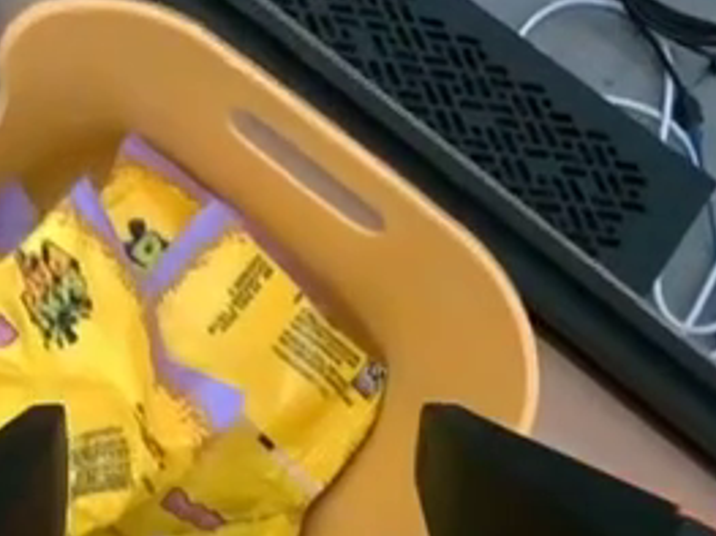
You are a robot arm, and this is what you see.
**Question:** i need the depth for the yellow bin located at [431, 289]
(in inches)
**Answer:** 8.4

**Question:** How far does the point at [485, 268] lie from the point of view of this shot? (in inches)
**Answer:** 7.7

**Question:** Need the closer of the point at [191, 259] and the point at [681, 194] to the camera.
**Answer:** point at [191, 259]

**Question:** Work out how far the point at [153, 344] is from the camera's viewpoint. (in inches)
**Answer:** 8.6

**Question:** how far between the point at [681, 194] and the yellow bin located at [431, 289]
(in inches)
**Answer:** 18.4

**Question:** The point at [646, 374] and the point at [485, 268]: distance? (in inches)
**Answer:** 4.1

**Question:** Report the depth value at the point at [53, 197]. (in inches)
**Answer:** 9.0

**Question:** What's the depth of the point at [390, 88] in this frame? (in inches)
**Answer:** 23.4

